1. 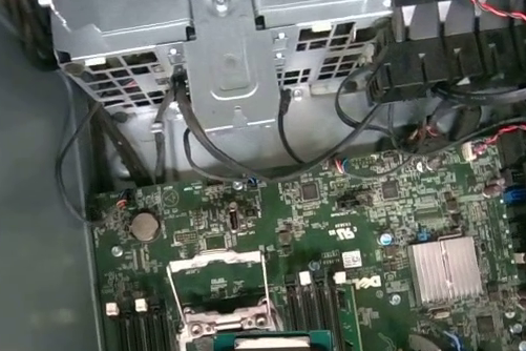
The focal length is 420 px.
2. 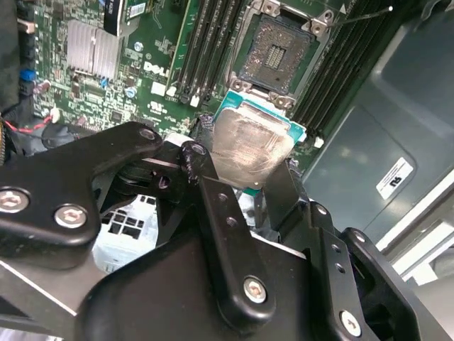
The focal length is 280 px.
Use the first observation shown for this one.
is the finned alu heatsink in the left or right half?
right

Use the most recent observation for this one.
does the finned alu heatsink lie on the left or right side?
left

